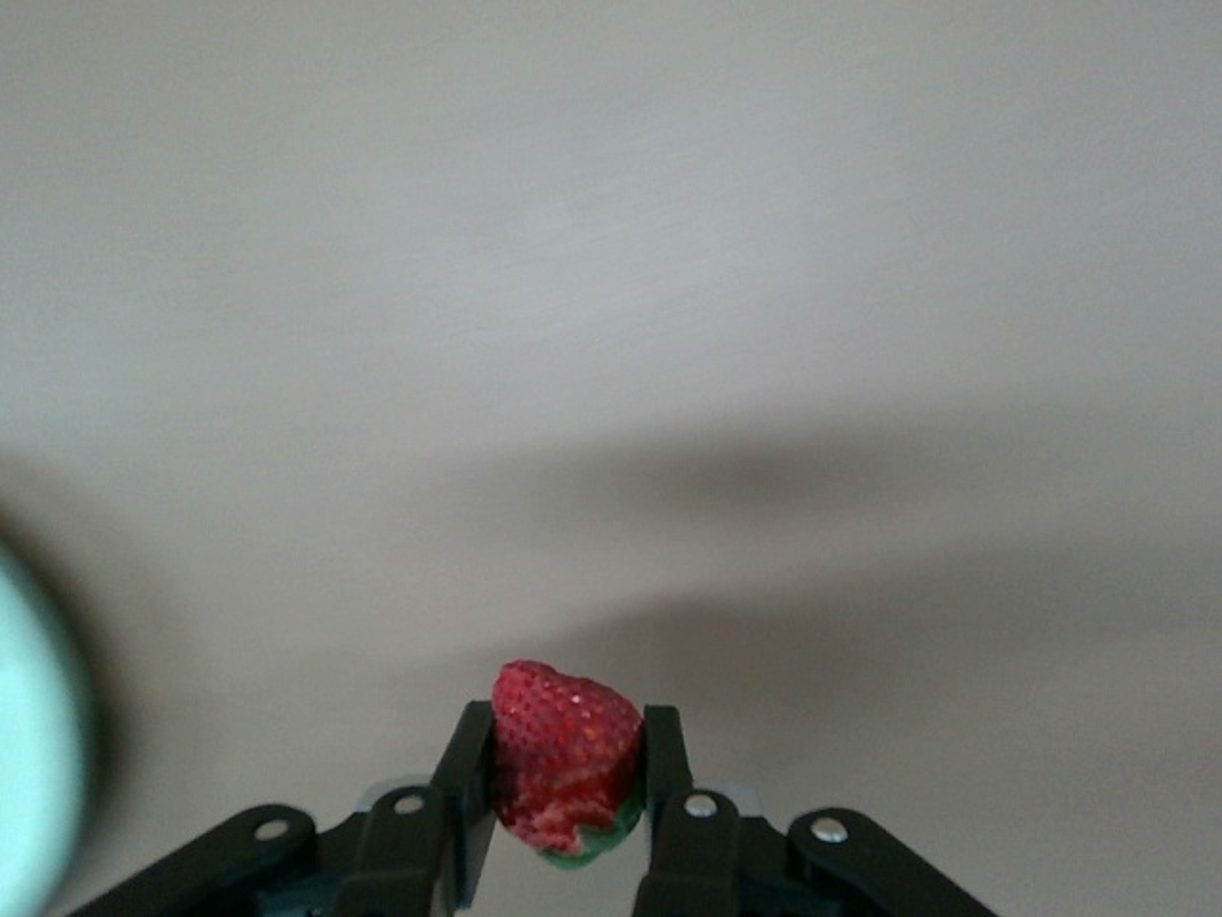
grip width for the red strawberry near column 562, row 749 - 3 centimeters
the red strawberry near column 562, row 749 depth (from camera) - 14 centimeters
